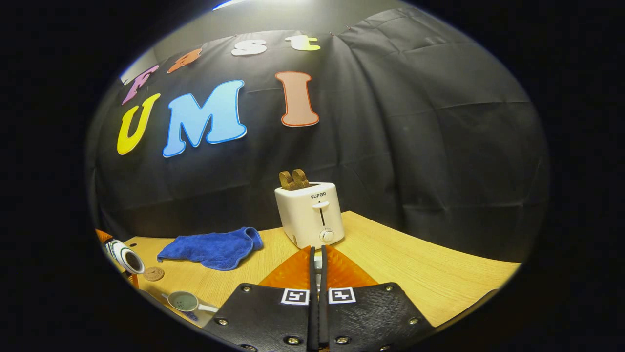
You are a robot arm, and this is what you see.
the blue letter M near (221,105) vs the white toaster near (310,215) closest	the white toaster
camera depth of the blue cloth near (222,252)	32.9 cm
